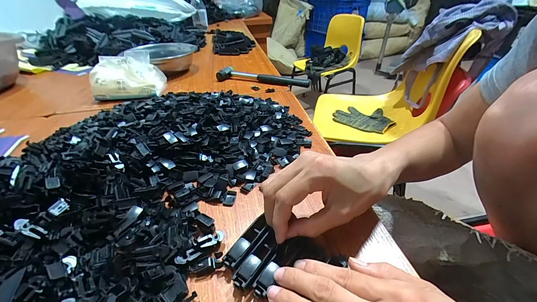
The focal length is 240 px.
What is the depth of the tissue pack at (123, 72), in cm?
51.8
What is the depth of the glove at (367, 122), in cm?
84.1
